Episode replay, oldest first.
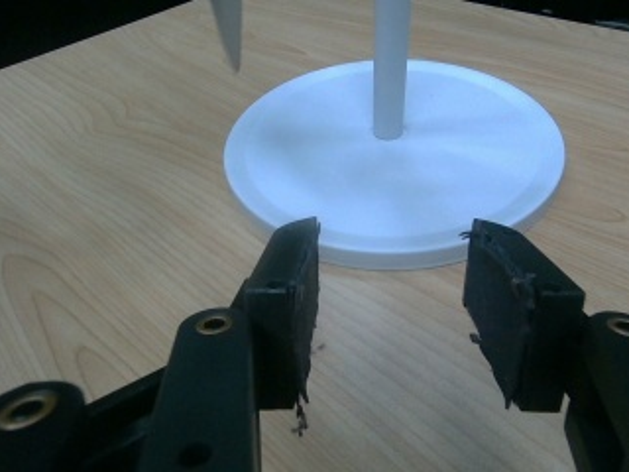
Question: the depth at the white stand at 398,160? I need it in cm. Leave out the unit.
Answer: 25.1

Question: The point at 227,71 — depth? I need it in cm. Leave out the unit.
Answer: 38.5

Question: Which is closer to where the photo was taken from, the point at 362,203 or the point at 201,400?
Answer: point at 201,400

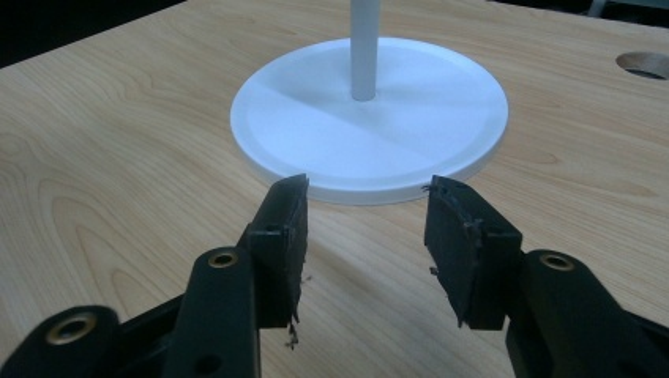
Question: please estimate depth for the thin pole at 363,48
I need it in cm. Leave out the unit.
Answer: 23.6

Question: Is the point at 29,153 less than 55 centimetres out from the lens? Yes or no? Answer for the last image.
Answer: yes

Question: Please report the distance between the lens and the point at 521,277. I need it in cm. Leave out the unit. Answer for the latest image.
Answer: 7.1

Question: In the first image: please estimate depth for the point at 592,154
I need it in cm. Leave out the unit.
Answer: 24.9

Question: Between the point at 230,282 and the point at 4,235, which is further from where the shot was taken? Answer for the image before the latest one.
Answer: point at 4,235

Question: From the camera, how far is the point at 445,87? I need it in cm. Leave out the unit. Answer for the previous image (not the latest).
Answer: 30.5

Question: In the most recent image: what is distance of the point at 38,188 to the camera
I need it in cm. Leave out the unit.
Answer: 23.9

